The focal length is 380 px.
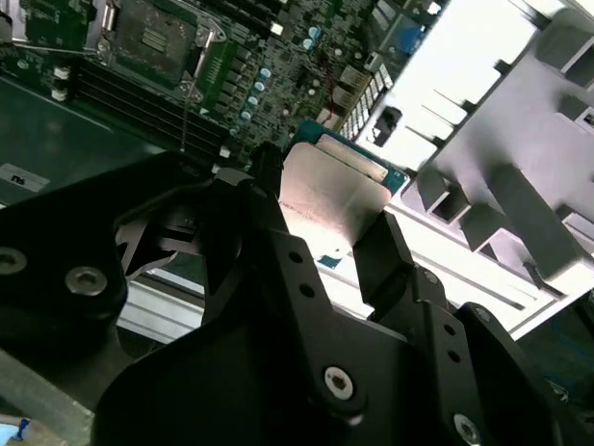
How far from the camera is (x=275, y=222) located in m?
0.102

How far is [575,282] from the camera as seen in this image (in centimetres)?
25.7

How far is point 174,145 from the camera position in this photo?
36.1cm

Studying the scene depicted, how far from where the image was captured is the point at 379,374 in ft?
0.257

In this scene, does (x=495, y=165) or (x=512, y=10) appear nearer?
(x=512, y=10)

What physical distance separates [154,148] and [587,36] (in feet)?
1.179

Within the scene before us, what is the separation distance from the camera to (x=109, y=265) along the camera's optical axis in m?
0.070

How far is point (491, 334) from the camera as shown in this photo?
105 mm

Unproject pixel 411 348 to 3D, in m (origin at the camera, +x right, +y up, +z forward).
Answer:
(0.027, -0.030, 0.091)

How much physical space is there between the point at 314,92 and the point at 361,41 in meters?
0.053

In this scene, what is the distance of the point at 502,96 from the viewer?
32.6 centimetres

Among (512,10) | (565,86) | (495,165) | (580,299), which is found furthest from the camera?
(580,299)

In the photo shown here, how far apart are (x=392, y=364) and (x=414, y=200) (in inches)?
13.01

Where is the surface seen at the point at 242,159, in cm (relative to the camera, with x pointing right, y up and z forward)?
(-5.2, 6.1, 36.4)

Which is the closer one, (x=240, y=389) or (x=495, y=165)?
(x=240, y=389)

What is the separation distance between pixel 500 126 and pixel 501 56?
6.0cm

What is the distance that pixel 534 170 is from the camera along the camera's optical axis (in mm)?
362

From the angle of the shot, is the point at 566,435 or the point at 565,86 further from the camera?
the point at 565,86

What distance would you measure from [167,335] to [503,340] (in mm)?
527

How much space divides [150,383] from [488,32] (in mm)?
350

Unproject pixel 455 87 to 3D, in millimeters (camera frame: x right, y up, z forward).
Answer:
(139, 118, 330)

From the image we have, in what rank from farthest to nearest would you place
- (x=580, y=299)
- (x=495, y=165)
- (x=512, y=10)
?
(x=580, y=299) → (x=495, y=165) → (x=512, y=10)

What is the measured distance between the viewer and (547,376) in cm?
186.4
